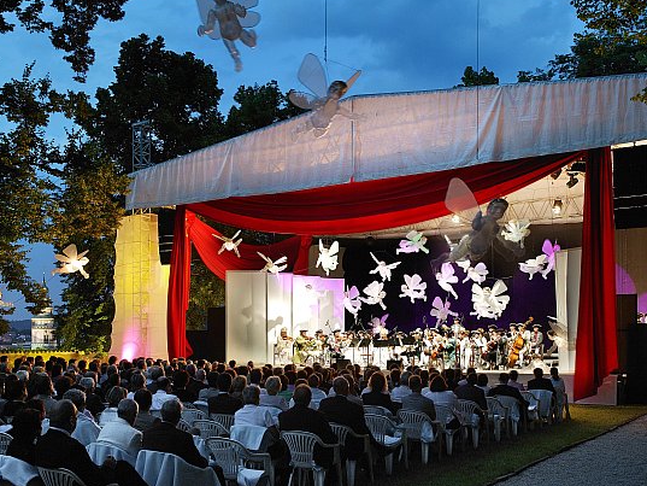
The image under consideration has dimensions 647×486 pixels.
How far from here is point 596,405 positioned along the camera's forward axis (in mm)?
14172

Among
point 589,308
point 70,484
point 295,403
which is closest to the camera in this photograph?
point 70,484

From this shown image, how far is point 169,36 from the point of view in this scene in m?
30.6

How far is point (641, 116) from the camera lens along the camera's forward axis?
1166 centimetres

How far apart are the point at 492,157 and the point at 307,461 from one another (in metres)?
7.06

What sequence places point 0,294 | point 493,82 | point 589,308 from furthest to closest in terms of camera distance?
point 493,82
point 0,294
point 589,308

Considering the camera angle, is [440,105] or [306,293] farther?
[306,293]

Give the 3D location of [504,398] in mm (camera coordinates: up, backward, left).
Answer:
(-1968, -10867, -2288)

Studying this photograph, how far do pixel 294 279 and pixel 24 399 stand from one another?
13.7 m

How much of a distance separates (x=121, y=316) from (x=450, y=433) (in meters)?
11.0

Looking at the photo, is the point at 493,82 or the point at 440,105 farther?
the point at 493,82

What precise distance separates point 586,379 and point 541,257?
814cm

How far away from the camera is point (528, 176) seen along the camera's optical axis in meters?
13.1

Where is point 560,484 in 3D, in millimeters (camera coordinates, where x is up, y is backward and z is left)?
(-2108, -7520, -2076)

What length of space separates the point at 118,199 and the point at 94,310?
9360 millimetres

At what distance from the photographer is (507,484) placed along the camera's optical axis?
7611mm

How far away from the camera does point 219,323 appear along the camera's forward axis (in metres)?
21.3

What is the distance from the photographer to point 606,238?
1254 cm

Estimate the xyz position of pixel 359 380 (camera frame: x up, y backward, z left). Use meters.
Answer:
(-2.02, -12.58, -0.53)

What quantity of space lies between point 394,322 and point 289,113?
8.50 metres

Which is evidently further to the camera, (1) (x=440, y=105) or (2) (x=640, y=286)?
(2) (x=640, y=286)

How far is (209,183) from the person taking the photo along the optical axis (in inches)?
660

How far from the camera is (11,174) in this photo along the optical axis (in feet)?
47.5
